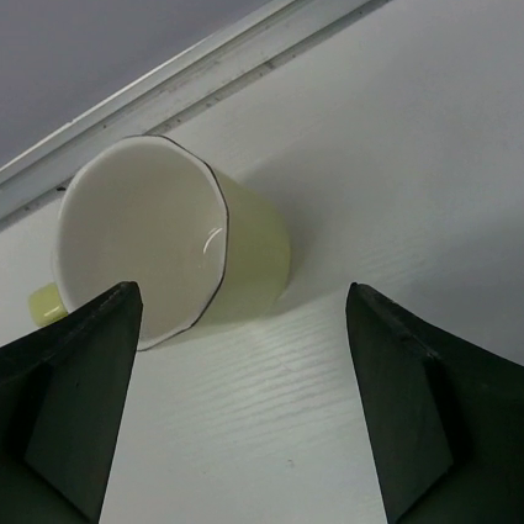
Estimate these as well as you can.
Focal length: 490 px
Which way should the mug slide to reach the nearer side edge of the photo, left or right?
Left.

If the mug were moved across to the opposite side of the gripper, which way would it go in the image, right or left?
Right.

